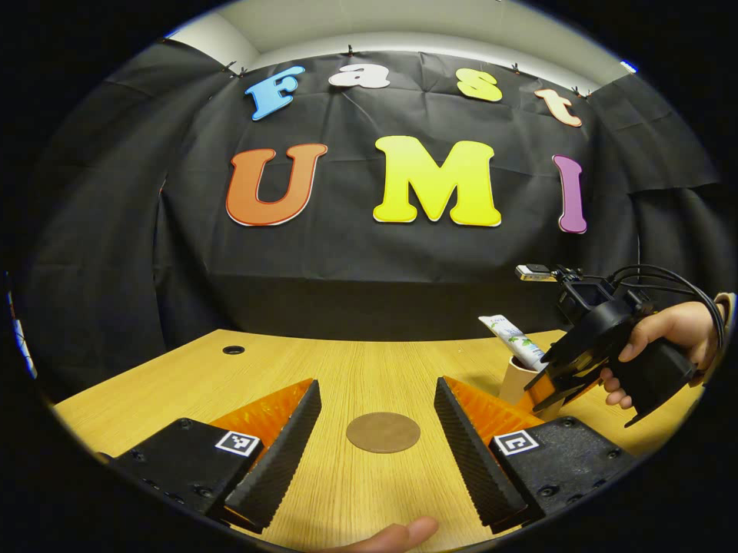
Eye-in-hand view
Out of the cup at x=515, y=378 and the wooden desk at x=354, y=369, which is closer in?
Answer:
the cup
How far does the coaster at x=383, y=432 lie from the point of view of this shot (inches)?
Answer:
Looks like 9.3 inches.
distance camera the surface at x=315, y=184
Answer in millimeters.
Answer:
Depth: 586 millimeters.
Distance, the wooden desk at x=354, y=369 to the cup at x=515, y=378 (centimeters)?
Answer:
28.7 centimeters or so.
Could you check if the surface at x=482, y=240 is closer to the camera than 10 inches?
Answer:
no
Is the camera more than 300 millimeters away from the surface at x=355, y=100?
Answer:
yes
